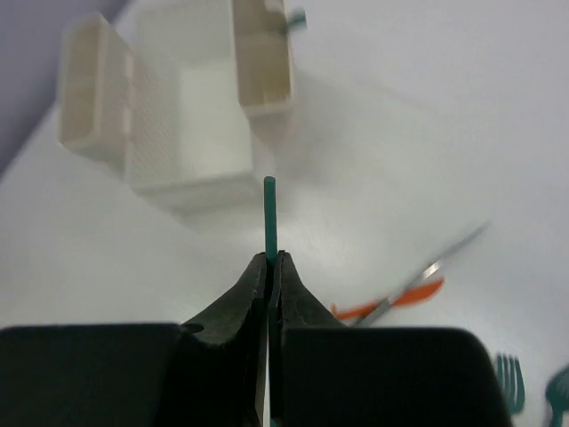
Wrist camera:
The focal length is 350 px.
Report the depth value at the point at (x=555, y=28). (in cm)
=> 36.8 centimetres
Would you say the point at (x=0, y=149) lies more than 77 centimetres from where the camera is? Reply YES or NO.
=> NO
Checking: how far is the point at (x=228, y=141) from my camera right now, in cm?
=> 40.8 centimetres
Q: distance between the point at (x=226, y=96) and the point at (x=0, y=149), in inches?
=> 13.3 inches
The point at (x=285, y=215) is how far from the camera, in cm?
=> 37.9 centimetres
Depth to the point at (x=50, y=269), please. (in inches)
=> 16.6 inches
